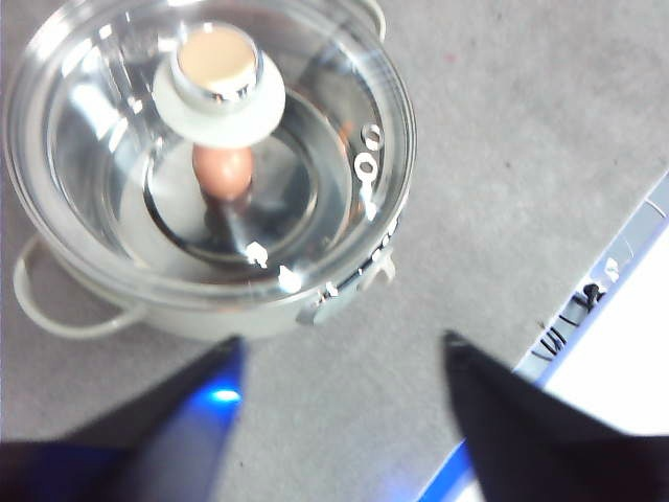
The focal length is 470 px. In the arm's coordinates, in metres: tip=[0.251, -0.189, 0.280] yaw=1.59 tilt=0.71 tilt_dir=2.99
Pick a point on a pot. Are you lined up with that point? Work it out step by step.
Pot: at (158, 309)
Where the gripper would land, going straight down: (296, 396)
Offset right in the picture ≈ -0.082 m
Offset up in the picture ≈ 0.040 m
Picture right, in the arm's axes = (cos(yaw), sin(yaw)) = (cos(1.59), sin(1.59)) = (-0.019, 1.000)
Picture up, in the arm's axes = (-sin(yaw), cos(yaw)) = (-1.000, -0.019)
Move = offset right × picture right + offset up × picture up = -0.082 × (-0.019, 1.000) + 0.040 × (-1.000, -0.019) = (-0.038, -0.083) m
Target = tip + move = (0.251, -0.189) + (-0.038, -0.083) = (0.213, -0.272) m
Distance to move = √((-0.038)² + (-0.083)²) = 0.091 m
Lined up (within 0.02 m)? 0.091 ≥ 0.02, so no
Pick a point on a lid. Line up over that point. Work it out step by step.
Lid: at (315, 126)
Where the gripper would land, going straight down: (296, 396)
Offset right in the picture ≈ 0.007 m
Offset up in the picture ≈ 0.214 m
Picture right, in the arm's axes = (cos(yaw), sin(yaw)) = (cos(1.59), sin(1.59)) = (-0.019, 1.000)
Picture up, in the arm's axes = (-sin(yaw), cos(yaw)) = (-1.000, -0.019)
Move = offset right × picture right + offset up × picture up = 0.007 × (-0.019, 1.000) + 0.214 × (-1.000, -0.019) = (-0.214, 0.003) m
Target = tip + move = (0.251, -0.189) + (-0.214, 0.003) = (0.037, -0.186) m
Distance to move = √((-0.214)² + 0.003²) = 0.214 m
Lined up before moving (within 0.02 m)? 0.214 ≥ 0.02, so no
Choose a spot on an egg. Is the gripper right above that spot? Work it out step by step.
Egg: at (222, 173)
Where the gripper would land, going straight down: (296, 396)
Offset right in the picture ≈ -0.059 m
Offset up in the picture ≈ 0.144 m
Picture right, in the arm's axes = (cos(yaw), sin(yaw)) = (cos(1.59), sin(1.59)) = (-0.019, 1.000)
Picture up, in the arm's axes = (-sin(yaw), cos(yaw)) = (-1.000, -0.019)
Move = offset right × picture right + offset up × picture up = -0.059 × (-0.019, 1.000) + 0.144 × (-1.000, -0.019) = (-0.143, -0.062) m
Target = tip + move = (0.251, -0.189) + (-0.143, -0.062) = (0.108, -0.251) m
Distance to move = √((-0.143)² + (-0.062)²) = 0.156 m
Lined up (within 0.02 m)? 0.156 ≥ 0.02, so no
